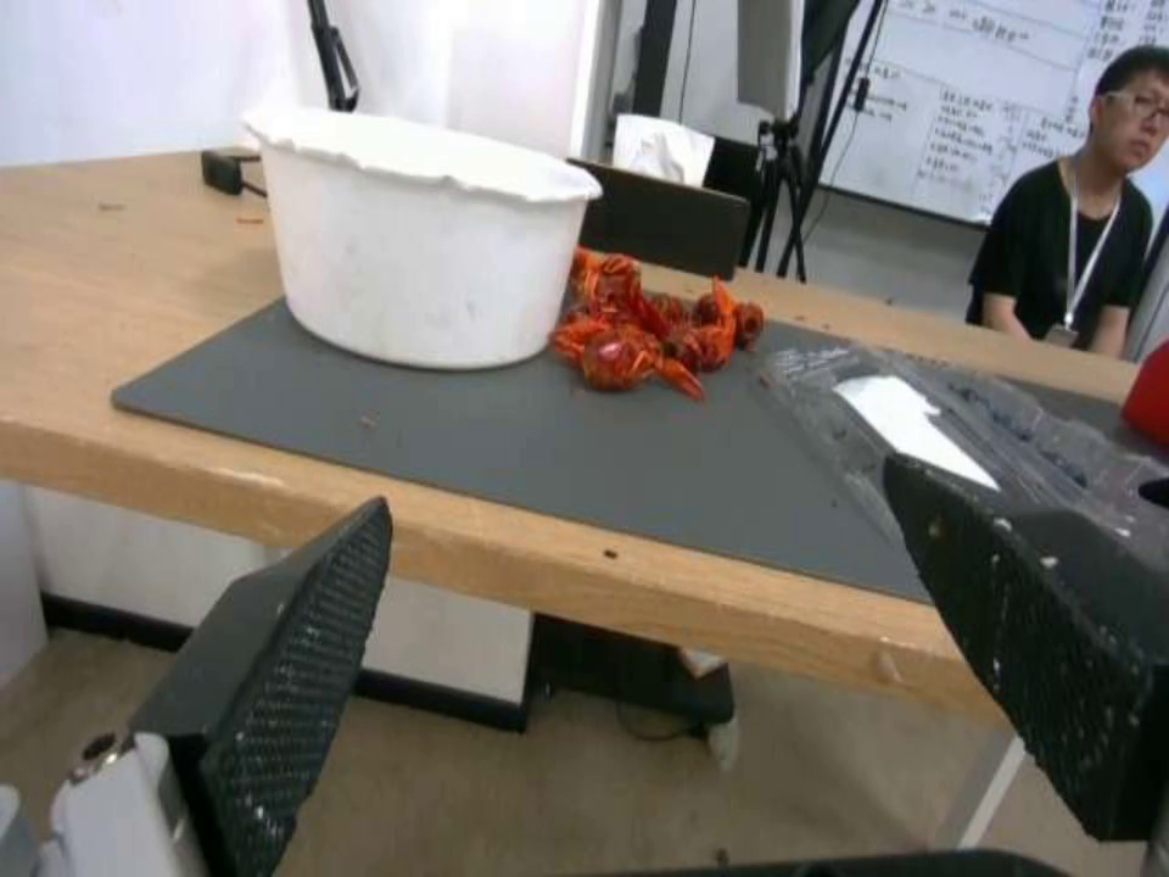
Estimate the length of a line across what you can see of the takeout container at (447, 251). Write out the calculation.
Actual size: about 18.2 cm
Opposite edges: (272, 214), (567, 277)
Apparent size = sqrt((567 - 272)^2 + (277 - 214)^2) = 302 px
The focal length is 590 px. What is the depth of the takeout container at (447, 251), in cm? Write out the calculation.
Distance = focal length * actual size / apparent size = 590 * 18.2 / 302 = 35.6 cm
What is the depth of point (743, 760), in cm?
125.0
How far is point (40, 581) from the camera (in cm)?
123.4
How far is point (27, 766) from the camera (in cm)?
102.7
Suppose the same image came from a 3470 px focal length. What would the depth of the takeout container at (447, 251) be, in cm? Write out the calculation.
Distance = focal length * actual size / apparent size = 3470 * 18.2 / 302 = 209.1 cm
